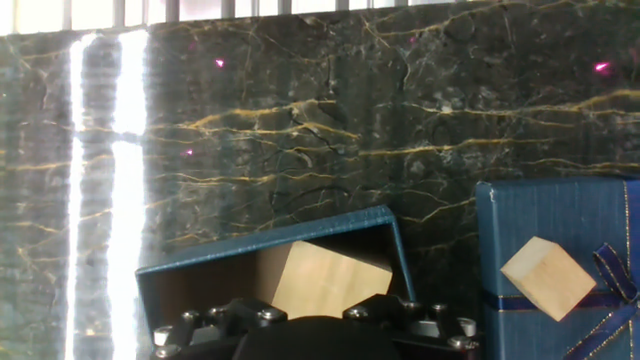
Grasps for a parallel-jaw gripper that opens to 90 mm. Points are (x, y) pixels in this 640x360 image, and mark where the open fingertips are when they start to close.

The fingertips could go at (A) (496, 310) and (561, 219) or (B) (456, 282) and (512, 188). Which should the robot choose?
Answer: A

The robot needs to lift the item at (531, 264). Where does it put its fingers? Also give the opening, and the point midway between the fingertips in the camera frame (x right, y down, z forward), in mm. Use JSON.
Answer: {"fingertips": [[504, 304], [572, 241]], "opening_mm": 52, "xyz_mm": [123, 55, 258]}

